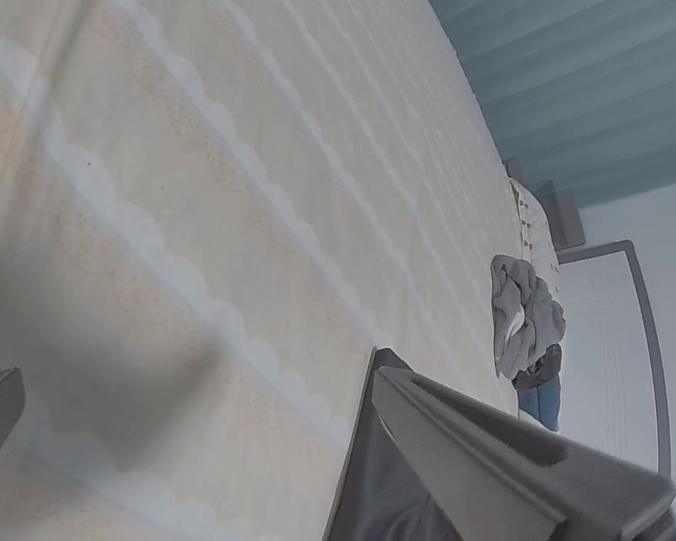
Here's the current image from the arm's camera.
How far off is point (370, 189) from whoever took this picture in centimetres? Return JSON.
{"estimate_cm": 31.3}
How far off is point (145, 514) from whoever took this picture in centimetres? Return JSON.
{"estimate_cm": 12.0}
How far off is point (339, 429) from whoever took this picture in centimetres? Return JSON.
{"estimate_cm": 23.6}
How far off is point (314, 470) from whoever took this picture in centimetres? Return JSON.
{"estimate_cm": 21.1}
